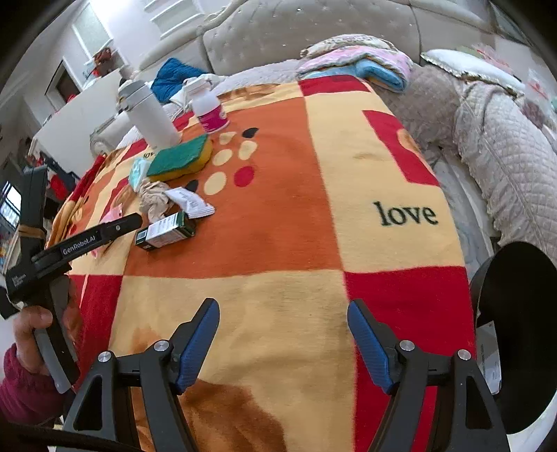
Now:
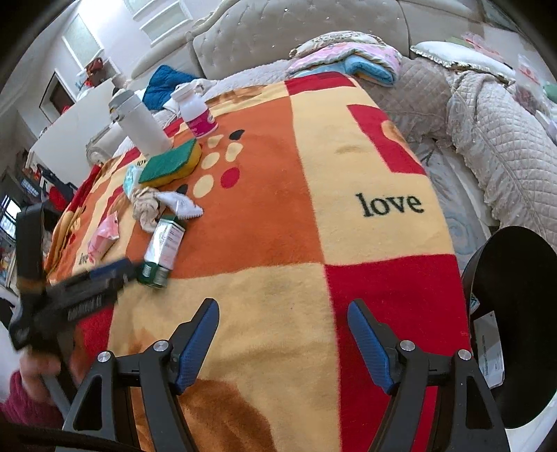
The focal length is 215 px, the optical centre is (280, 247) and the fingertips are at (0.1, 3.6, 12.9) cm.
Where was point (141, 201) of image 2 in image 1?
[151, 193]
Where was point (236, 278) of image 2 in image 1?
[250, 282]
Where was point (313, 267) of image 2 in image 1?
[332, 273]
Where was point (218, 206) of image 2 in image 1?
[231, 206]
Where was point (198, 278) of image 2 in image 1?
[209, 279]
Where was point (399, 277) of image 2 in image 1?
[414, 287]
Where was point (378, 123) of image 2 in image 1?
[394, 131]
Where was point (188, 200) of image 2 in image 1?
[198, 198]
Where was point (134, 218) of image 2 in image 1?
[142, 210]
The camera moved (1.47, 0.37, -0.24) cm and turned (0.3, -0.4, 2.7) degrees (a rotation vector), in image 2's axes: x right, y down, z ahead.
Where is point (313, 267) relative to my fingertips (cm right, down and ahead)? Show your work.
Match in image 1: (332, 273)
Lens distortion: small
Corrected for the turn = (332, 273) rotated by (-0.3, 0.4, -2.7) degrees = (335, 272)
Shift in x = 335 − 313 = 22 px
Pixels from centre = 335 − 280 = 55 px
Depth = (focal length × move right − pixels from centre × move ahead) ÷ shift = (215 × 1.47 − 55 × (-0.24)) ÷ 22 = (316.05 − (-13.2)) ÷ 22 = 329.25 ÷ 22 = 15.0 cm
Right of the camera = (x − centre x) × depth ÷ focal length = (313 − 280) × 15.0 ÷ 215 = 2.3 cm
Down from the camera = (y − centre y) × depth ÷ focal length = (267 − 247) × 15.0 ÷ 215 = 1.4 cm
From the fingertips = (right, down, depth) − fingertips = (2.3, 1.4, 15.0) − (0.1, 3.6, 12.9) = (2.2, -2.2, 2.1) cm
Between the fingers? no
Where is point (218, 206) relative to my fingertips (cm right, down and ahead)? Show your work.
Match in image 1: (231, 206)
Lens distortion: too large to triangulate
Estimated depth ≈ 21.6 cm
Right of the camera ≈ -6.5 cm
Down from the camera ≈ -4.2 cm
From the fingertips = (right, down, depth) − fingertips = (-6.5, -4.2, 21.6) − (0.1, 3.6, 12.9) = (-6.6, -7.8, 8.7) cm
Between the fingers? no
